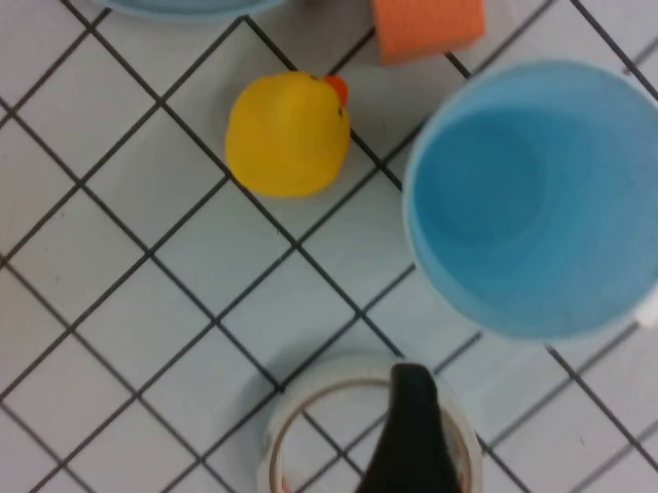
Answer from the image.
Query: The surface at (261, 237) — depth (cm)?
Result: 28.0 cm
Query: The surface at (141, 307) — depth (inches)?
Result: 11.2 in
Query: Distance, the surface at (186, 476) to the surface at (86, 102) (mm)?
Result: 176 mm
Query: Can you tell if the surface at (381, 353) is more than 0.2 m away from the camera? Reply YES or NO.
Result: YES
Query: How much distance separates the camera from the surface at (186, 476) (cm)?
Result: 29.3 cm
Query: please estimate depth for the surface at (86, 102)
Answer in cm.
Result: 27.7 cm
